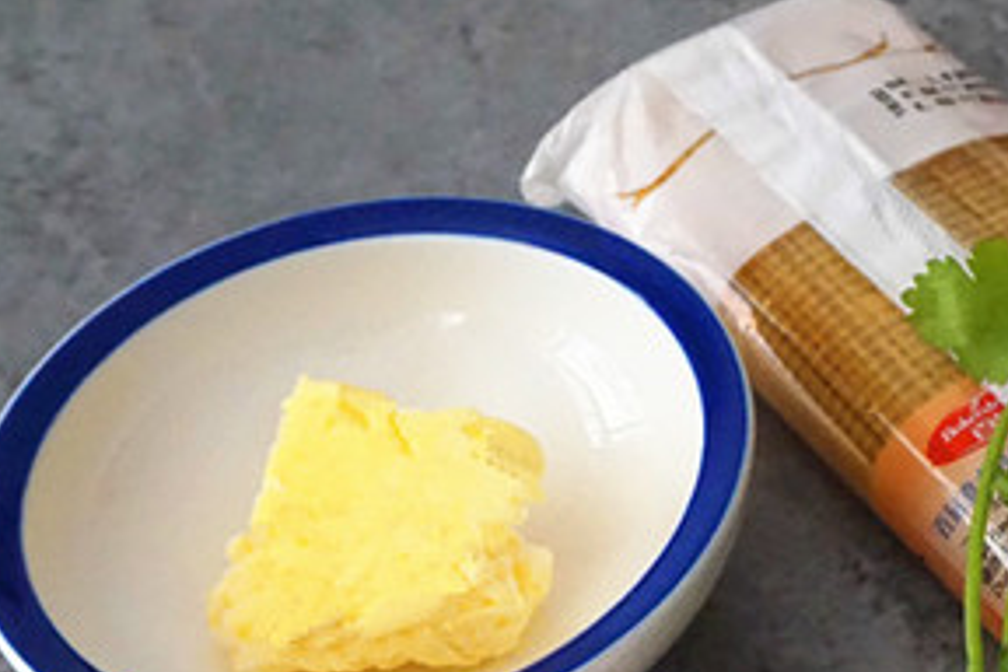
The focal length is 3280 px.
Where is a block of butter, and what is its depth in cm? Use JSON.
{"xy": [383, 540], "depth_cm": 54.7}
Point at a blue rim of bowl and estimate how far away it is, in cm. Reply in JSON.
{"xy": [299, 239], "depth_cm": 60.8}
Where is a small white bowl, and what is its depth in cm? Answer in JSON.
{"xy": [400, 330], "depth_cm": 61.5}
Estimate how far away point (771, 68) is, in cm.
64.7
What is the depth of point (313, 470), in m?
0.556
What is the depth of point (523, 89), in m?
0.706
